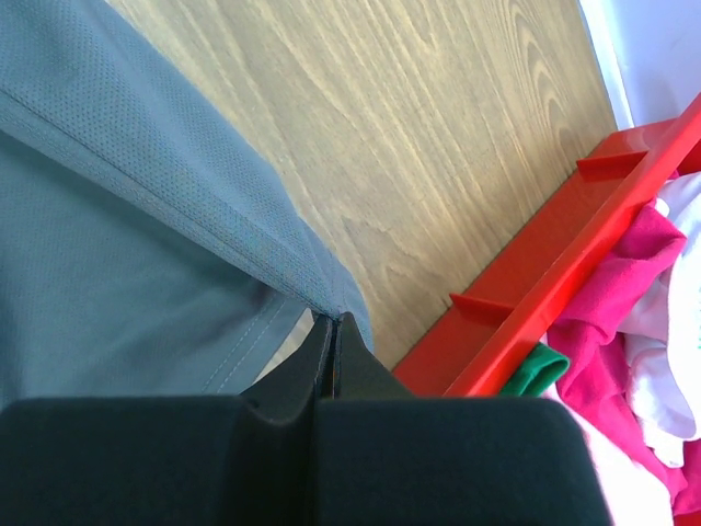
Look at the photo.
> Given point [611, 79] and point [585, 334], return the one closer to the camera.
point [585, 334]
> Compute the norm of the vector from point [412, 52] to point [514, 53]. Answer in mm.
84 mm
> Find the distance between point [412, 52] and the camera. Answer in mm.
245 mm
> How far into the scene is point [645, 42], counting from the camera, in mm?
318 mm
